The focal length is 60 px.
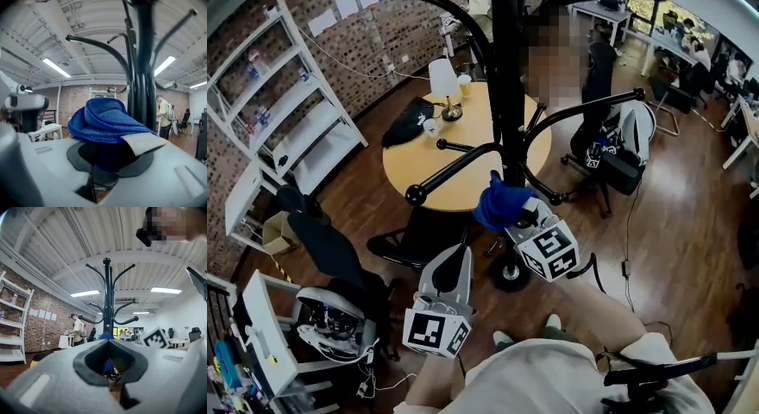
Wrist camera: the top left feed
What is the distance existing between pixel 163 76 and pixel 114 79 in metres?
2.235

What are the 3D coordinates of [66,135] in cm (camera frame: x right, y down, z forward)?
(-147.5, 124.4, 214.2)

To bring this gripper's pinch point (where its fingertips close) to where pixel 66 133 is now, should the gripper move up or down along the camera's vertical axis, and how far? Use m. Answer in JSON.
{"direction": "down", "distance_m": 1.186}

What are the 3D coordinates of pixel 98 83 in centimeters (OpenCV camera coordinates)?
(-24.0, -90.5, 270.1)

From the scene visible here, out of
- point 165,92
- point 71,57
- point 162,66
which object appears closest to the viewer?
point 162,66

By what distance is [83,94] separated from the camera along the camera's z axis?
2.798 metres

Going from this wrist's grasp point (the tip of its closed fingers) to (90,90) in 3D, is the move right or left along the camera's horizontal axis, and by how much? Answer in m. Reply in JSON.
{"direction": "left", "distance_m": 0.468}

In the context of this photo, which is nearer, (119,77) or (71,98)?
(119,77)

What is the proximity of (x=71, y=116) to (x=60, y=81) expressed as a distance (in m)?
2.002

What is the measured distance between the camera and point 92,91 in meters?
2.176

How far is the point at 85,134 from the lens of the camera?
0.074 m

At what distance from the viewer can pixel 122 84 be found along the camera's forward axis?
2.518m

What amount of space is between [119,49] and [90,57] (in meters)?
0.992

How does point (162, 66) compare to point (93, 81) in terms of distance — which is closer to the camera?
point (162, 66)

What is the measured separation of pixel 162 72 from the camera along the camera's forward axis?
1583 mm

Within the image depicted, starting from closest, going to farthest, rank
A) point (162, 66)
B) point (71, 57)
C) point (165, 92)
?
point (162, 66), point (71, 57), point (165, 92)

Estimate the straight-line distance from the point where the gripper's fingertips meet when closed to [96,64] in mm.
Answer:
2568

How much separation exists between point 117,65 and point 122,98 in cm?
137.9

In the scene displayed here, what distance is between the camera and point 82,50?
1399mm

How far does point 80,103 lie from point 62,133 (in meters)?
1.525

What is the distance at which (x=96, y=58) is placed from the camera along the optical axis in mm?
1816

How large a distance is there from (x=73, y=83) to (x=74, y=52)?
190.9 centimetres

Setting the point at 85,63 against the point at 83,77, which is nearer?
the point at 85,63

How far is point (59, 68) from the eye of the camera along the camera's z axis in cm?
150.4

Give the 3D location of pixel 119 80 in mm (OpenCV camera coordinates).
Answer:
(713, -1005, 2544)

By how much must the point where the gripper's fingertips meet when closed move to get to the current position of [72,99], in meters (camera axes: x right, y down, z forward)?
(-1.538, -0.251, 2.761)

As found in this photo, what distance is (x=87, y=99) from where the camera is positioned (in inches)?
108.25
